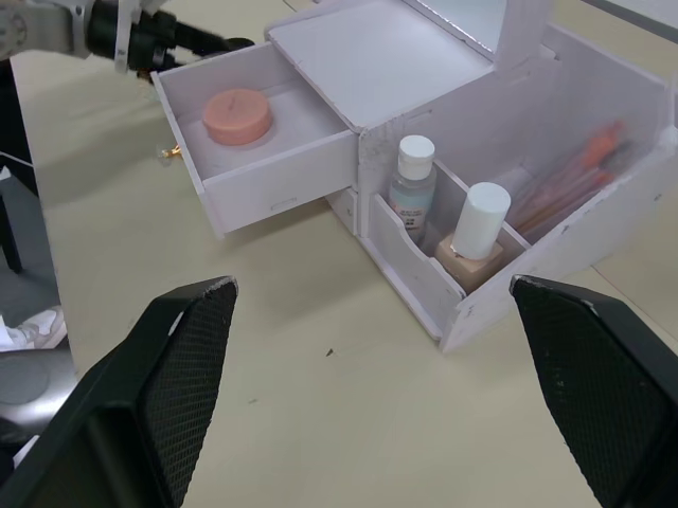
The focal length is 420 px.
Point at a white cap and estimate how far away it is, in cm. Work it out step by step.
Pixel: (488, 201)
Edges: (461, 213), (500, 229)
Span in pixels = √((500 - 461)² + (229 - 213)²) = 42 px
True span ≈ 2.3 cm
Distance = focal length × true span / span in pixels = 420 × 2.3 / 42 = 23.0 cm
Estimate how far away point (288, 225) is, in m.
0.373
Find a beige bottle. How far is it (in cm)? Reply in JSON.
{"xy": [471, 254], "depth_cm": 25.4}
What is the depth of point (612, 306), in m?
0.074
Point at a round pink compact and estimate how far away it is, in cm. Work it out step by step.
Pixel: (236, 116)
Edges: (206, 127), (269, 106)
Span in pixels = √((269 - 206)² + (127 - 106)²) = 66 px
True span ≈ 5.2 cm
Distance = focal length × true span / span in pixels = 420 × 5.2 / 66 = 33.1 cm
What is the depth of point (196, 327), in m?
0.076
